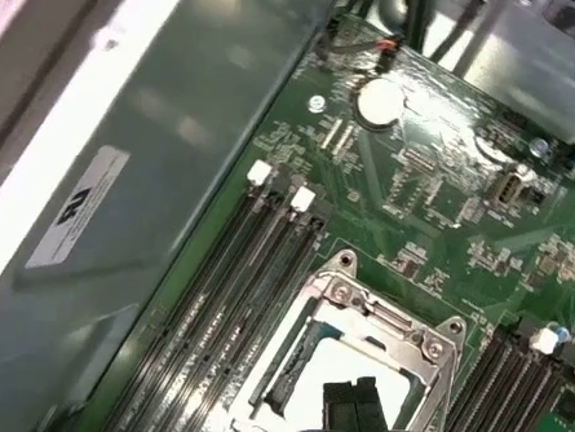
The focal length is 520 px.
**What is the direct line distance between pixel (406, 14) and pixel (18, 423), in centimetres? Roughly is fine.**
22 cm

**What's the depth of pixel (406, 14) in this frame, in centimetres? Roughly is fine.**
24 cm

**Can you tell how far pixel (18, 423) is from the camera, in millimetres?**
170 mm

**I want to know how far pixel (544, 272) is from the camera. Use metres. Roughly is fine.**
0.22 m

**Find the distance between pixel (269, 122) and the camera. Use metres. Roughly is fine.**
0.23 m

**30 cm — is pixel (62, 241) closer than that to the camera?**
yes

